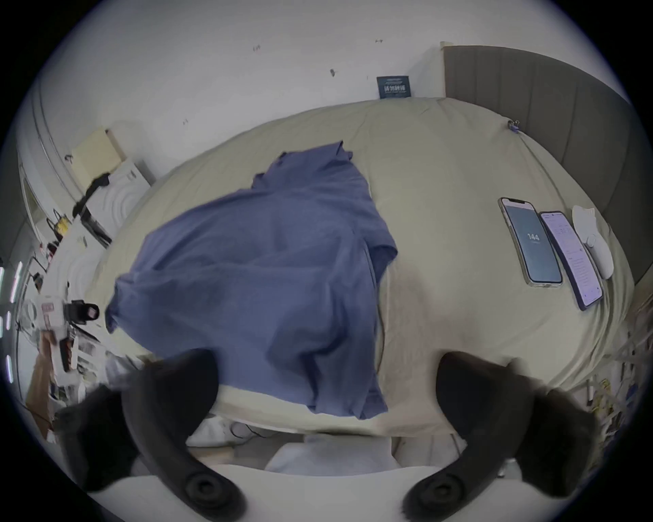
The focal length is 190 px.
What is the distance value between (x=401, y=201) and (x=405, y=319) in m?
0.172

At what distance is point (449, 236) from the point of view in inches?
8.40

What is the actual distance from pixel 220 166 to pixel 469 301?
779 millimetres

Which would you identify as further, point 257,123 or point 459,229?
point 257,123

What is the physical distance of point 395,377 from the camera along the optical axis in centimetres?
15.0

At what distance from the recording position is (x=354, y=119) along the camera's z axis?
1.715 feet

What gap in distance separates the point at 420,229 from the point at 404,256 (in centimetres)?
4.9

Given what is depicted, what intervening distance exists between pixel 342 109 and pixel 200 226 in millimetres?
734

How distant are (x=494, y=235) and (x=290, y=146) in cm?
52.4

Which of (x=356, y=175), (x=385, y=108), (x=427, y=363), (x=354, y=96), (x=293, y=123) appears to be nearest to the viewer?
(x=427, y=363)

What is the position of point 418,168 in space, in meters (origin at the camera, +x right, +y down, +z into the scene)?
(0.165, -0.168, 0.297)

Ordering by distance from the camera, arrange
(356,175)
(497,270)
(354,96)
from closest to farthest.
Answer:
(497,270), (356,175), (354,96)

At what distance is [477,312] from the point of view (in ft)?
0.517

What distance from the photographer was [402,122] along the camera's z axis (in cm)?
43.2

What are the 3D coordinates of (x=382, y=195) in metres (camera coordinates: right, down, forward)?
(0.085, -0.100, 0.277)

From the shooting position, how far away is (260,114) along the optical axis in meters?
0.854

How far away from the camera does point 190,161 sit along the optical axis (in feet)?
2.992

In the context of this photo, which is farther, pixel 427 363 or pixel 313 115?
pixel 313 115

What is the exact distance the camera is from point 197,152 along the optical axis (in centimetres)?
98.4

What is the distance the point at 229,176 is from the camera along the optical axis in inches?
18.65

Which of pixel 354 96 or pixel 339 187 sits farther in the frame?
pixel 354 96

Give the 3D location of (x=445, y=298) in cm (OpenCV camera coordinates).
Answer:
(12.5, 3.9, 17.7)

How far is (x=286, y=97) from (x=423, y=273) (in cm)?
113.7
